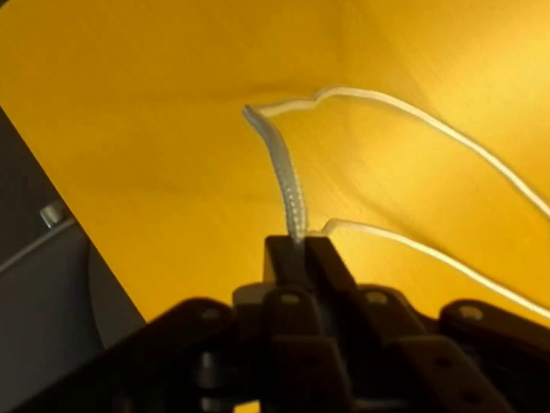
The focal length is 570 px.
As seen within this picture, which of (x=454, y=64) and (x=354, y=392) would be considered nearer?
(x=354, y=392)

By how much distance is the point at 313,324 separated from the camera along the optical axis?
0.121m

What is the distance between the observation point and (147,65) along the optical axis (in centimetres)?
50.8

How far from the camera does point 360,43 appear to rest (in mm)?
478

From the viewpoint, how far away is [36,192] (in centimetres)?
149.8

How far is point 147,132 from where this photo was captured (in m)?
0.526

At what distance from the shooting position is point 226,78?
1.645 feet

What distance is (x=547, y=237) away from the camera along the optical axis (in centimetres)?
50.2

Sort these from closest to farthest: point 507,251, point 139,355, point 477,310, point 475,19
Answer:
point 139,355
point 477,310
point 475,19
point 507,251

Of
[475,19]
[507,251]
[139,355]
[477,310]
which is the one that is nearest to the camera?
[139,355]

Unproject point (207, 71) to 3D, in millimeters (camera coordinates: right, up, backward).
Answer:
(-61, 121, -502)

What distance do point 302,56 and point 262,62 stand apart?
3.5 cm

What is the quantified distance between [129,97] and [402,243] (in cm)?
28.0

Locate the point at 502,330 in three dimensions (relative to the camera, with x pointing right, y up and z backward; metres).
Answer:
(0.045, -0.025, -0.122)

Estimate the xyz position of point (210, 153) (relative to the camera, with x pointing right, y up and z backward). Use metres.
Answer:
(-0.060, 0.049, -0.523)

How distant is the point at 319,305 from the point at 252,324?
2.9 cm

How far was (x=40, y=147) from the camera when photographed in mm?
547

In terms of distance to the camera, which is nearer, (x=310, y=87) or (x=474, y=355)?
(x=474, y=355)

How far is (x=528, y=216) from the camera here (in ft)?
1.638

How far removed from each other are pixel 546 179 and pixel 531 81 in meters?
0.079

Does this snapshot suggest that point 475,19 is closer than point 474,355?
No

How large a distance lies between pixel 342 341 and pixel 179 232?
426 millimetres

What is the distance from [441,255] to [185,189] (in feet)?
0.774
